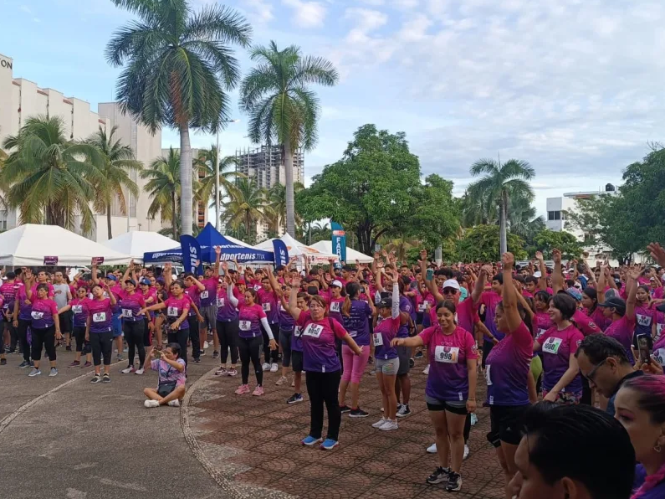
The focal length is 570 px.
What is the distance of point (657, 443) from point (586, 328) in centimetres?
449

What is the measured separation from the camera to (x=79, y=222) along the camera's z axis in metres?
55.1

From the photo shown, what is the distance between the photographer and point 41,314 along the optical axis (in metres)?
11.4

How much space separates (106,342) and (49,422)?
2976 millimetres

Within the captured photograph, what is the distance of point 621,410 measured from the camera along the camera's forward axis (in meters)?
2.20

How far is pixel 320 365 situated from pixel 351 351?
1.32 metres

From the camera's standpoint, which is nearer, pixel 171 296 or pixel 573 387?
pixel 573 387

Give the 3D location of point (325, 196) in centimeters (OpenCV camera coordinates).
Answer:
(-41, -320, 3415)

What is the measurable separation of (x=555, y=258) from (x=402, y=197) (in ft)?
89.7

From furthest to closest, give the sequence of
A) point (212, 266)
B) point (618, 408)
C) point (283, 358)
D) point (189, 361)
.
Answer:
1. point (212, 266)
2. point (189, 361)
3. point (283, 358)
4. point (618, 408)

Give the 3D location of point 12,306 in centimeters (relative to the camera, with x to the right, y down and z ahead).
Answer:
(-817, 144, 1424)

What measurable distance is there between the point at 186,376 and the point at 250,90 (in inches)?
965

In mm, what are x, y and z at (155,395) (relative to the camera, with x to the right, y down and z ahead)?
(-2857, 2350, 9065)

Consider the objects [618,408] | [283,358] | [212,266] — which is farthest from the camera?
[212,266]

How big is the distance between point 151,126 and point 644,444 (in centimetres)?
2595

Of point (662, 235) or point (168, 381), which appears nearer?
point (168, 381)

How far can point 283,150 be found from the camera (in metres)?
33.3

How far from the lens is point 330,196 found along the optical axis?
3432 centimetres

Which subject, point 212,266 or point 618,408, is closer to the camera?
point 618,408

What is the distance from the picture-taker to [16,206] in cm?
2993

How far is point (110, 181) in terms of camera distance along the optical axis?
1463 inches

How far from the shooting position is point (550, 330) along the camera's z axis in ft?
19.4

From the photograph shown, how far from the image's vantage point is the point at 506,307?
16.0 feet
